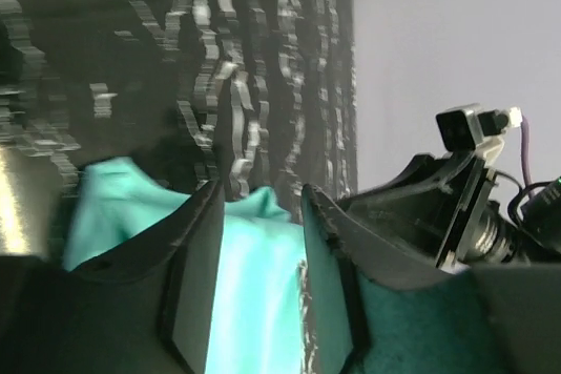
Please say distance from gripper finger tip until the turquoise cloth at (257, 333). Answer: about 19.3 cm
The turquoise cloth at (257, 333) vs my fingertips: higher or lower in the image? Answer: lower
